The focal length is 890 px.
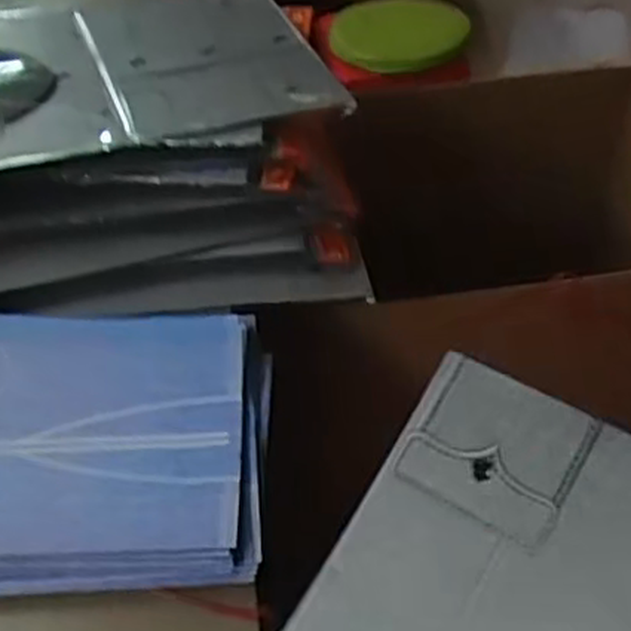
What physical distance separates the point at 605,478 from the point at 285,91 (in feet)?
1.66

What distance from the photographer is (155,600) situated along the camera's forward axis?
0.56 metres

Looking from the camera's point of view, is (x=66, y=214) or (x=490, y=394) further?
(x=66, y=214)

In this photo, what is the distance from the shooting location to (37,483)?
61.6cm

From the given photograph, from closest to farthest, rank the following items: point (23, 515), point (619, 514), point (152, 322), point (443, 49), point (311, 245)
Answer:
point (619, 514), point (23, 515), point (152, 322), point (311, 245), point (443, 49)

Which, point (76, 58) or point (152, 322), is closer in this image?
point (152, 322)

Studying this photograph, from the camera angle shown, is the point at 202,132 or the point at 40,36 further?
the point at 40,36

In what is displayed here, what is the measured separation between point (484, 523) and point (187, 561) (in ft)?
0.73

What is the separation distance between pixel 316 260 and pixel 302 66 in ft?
0.60

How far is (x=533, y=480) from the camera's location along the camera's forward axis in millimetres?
411

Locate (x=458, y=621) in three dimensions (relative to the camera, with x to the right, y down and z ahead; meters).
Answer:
(0.063, 0.136, 0.394)

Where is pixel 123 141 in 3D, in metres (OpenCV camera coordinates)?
(-0.163, -0.148, 0.758)

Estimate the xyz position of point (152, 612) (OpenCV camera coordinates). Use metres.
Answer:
(-0.103, 0.188, 0.558)

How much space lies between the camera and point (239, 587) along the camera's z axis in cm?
56.0

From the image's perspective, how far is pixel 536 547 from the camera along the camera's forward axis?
0.40 meters

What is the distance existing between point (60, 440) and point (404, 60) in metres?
1.37

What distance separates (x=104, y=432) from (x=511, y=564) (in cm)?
35.0

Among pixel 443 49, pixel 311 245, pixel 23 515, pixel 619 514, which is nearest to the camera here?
pixel 619 514

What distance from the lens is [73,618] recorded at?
0.56 m

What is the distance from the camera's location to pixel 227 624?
1.818 ft

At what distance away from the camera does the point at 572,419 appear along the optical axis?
0.41 meters

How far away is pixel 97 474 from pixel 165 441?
53mm

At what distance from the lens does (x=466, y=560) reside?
0.41 meters
